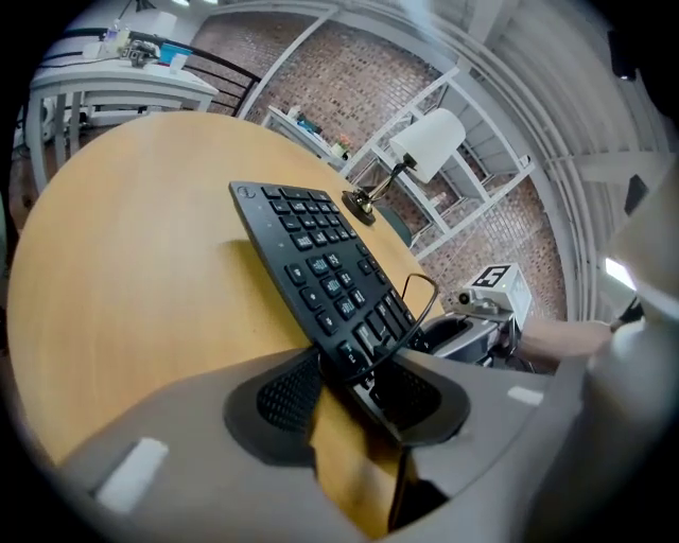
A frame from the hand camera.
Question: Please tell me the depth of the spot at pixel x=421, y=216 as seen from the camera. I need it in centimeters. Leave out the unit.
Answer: 177.9

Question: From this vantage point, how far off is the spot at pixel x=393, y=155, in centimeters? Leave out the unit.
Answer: 110.2

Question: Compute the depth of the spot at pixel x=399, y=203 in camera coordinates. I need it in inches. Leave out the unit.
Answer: 70.9

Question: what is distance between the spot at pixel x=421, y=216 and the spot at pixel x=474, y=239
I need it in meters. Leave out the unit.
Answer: 0.735

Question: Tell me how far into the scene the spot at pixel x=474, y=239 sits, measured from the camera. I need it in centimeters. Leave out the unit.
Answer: 163.6

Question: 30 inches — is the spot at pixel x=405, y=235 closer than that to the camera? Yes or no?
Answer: No.

